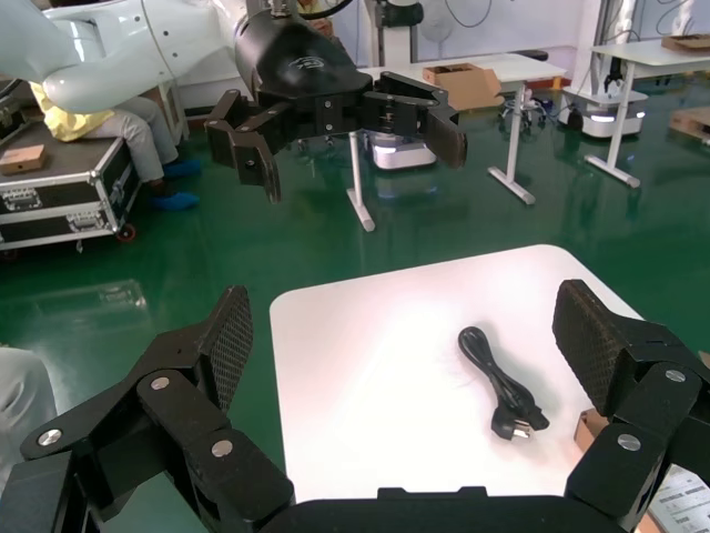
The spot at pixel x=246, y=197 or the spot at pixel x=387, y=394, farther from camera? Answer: spot at pixel x=246, y=197
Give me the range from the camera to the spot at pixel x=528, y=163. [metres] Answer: 2.98
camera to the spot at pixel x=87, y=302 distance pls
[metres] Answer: 2.04
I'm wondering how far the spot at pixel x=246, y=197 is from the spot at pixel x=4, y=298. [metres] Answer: 1.26
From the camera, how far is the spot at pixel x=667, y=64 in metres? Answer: 2.27
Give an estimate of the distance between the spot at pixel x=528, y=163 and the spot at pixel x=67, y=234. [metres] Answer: 2.54
